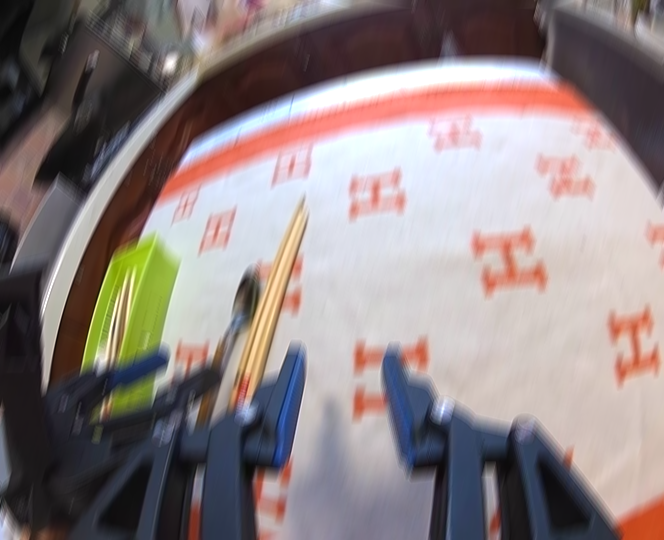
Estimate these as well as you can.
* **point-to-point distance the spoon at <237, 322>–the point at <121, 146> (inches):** 25.0
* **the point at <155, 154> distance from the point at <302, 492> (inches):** 28.7
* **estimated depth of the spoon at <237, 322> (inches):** 8.5
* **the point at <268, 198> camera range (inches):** 11.3
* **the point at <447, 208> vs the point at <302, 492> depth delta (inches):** 2.5
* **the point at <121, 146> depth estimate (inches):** 19.8
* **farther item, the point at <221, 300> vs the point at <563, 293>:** point at <221, 300>
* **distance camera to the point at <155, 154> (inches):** 21.9
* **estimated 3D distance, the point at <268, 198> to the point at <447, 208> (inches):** 7.0
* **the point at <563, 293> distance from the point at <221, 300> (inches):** 10.7
